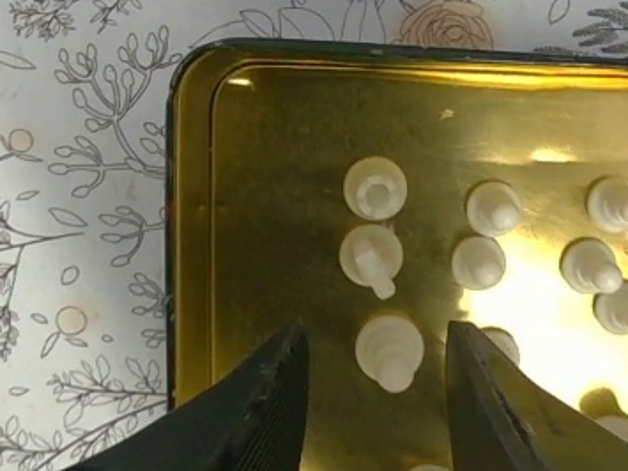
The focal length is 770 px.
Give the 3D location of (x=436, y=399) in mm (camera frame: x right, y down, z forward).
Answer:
(37, 49, 227)

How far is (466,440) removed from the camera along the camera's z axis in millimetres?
108

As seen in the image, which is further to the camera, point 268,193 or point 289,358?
point 268,193

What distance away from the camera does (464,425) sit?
10.9 cm

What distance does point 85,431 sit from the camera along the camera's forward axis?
239mm

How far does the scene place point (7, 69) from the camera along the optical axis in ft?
0.746

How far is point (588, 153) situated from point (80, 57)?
0.487 feet

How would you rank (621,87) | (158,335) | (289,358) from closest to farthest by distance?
(289,358) → (621,87) → (158,335)

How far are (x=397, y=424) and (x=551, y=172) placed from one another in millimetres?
88

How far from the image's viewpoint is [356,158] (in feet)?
0.720

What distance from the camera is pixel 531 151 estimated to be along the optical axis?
21.6 centimetres

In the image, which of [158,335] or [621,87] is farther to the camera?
[158,335]

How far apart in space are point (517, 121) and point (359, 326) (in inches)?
2.97

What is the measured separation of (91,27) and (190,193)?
2.71 inches

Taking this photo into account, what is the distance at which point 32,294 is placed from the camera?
0.771 ft

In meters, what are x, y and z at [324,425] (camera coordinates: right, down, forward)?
(0.004, 0.057, 0.231)

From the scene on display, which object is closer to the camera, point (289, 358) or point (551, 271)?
point (289, 358)

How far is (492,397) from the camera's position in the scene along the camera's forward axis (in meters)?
0.099

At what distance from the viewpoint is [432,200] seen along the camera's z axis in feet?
0.723

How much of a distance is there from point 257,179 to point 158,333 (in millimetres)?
56

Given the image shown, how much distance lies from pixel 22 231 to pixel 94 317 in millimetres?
33

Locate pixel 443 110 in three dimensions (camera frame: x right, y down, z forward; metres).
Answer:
(0.037, -0.035, 0.216)

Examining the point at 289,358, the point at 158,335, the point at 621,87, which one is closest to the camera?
the point at 289,358
